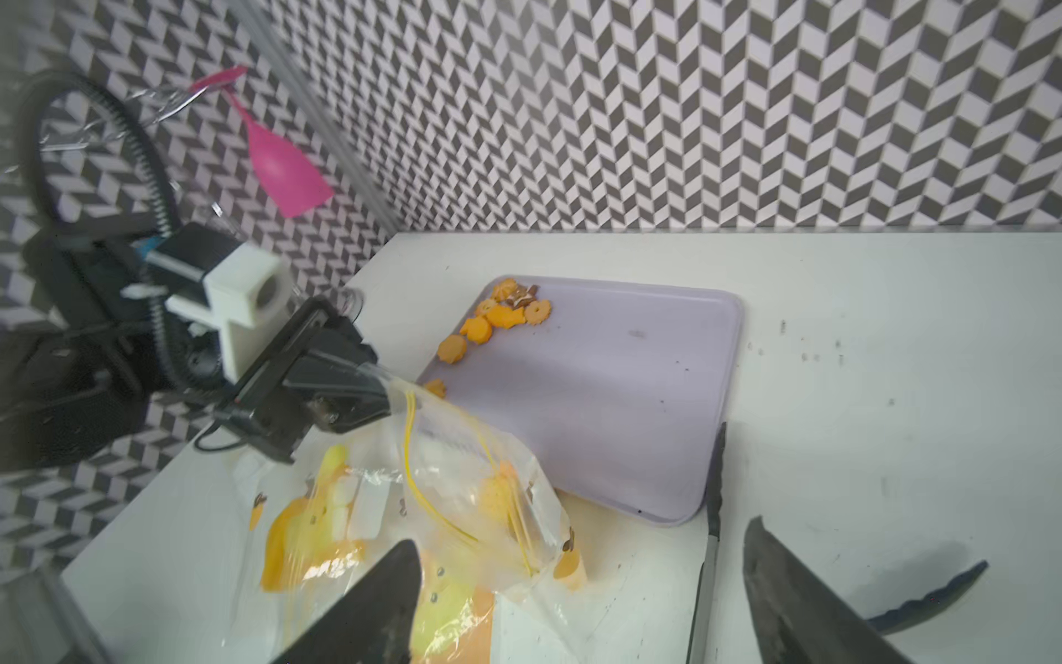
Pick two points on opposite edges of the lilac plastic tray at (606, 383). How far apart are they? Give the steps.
Physical span ≈ 31.2 cm
Edge pixels: (465, 355), (721, 414)
Span in pixels = √((721 − 465)² + (414 − 355)²) = 263 px
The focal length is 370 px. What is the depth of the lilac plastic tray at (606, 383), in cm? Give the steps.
Depth = focal length × physical span ÷ span in pixels = 370 × 31.2 ÷ 263 = 43.9 cm
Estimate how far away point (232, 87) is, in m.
0.635
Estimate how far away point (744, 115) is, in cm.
43.8
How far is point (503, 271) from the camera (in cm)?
60.8
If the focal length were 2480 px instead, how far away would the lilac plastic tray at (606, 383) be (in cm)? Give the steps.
Depth = focal length × physical span ÷ span in pixels = 2480 × 31.2 ÷ 263 = 294.2 cm
